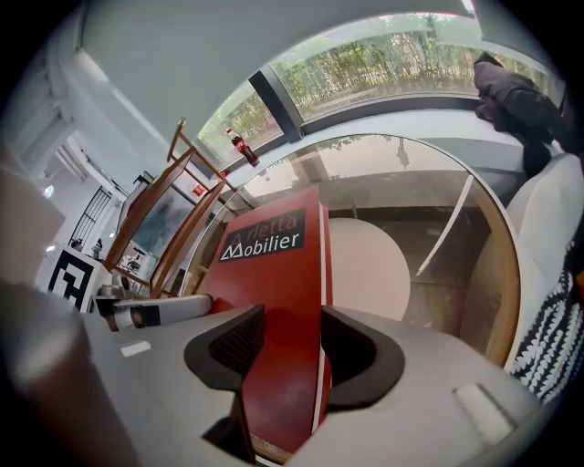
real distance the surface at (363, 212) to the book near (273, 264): 33.8 centimetres
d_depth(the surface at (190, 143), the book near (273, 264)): 35.6 centimetres
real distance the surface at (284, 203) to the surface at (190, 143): 69.5 centimetres
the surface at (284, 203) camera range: 15.8 centimetres
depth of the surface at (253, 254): 14.3 centimetres
